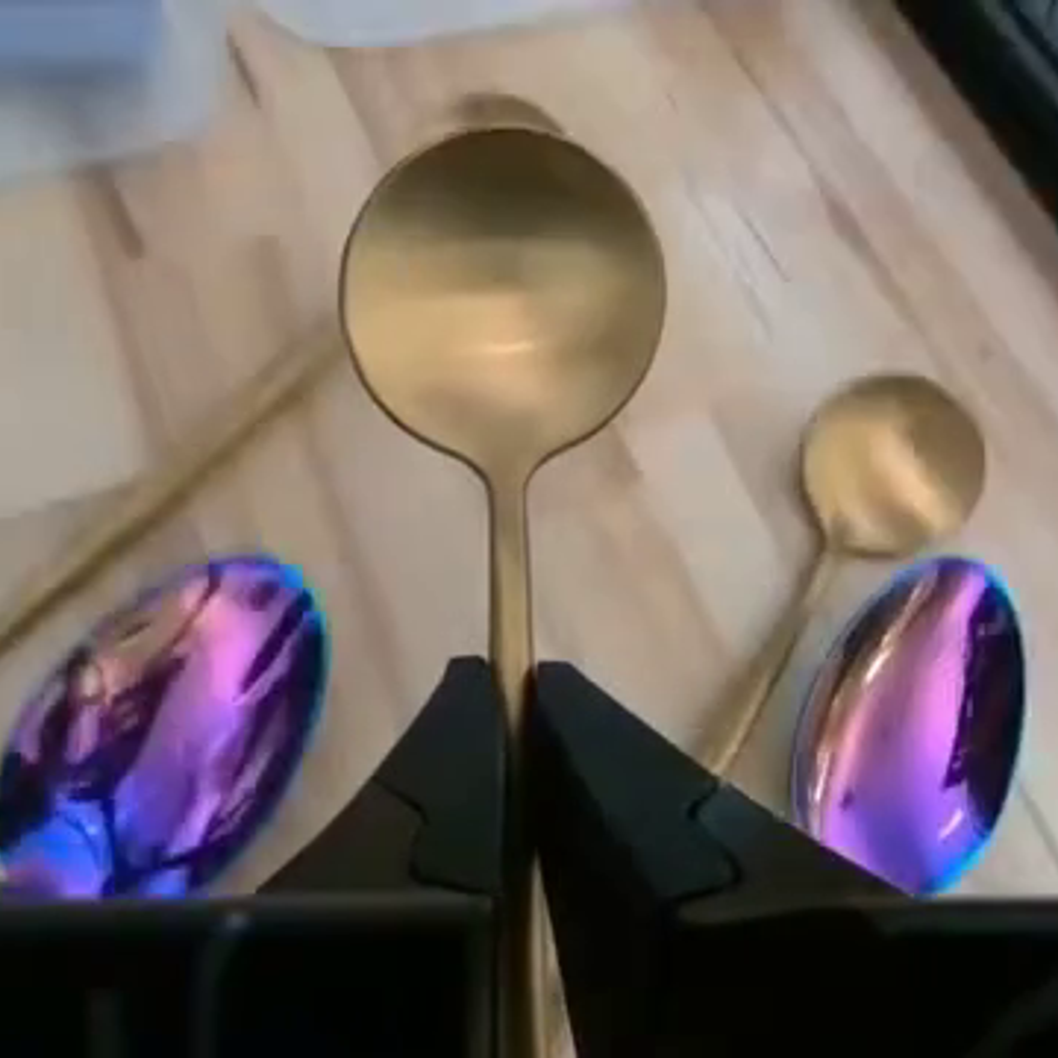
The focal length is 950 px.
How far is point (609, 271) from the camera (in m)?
0.113
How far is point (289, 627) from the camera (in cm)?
15.1
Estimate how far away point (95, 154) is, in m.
0.211
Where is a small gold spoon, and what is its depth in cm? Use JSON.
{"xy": [886, 465], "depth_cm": 20.8}
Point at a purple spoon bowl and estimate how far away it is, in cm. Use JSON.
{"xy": [157, 724], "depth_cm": 14.0}
